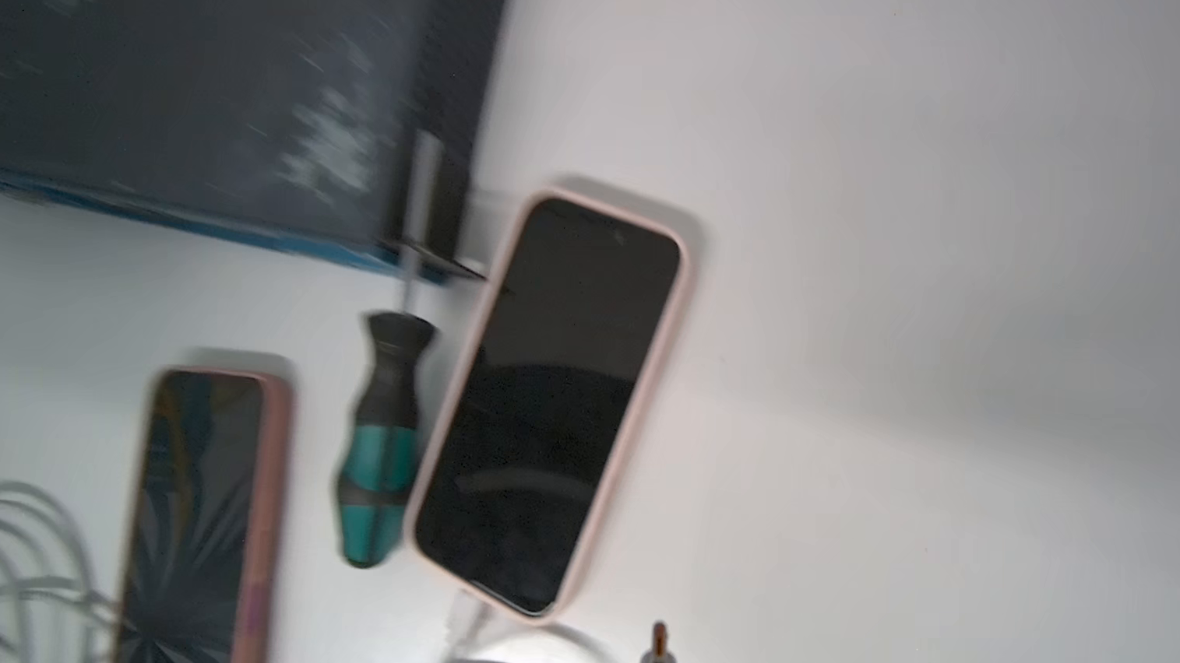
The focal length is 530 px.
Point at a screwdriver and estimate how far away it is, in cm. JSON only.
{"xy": [378, 474], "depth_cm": 20.0}
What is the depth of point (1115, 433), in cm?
16.9
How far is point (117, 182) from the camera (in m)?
0.22
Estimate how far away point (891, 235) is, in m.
0.19
